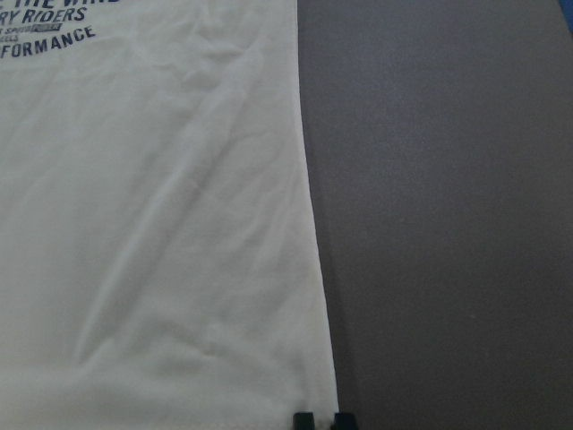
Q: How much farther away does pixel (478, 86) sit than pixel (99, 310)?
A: 1.8 in
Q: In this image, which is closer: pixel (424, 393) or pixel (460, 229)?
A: pixel (424, 393)
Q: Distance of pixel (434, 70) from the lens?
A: 9.1 in
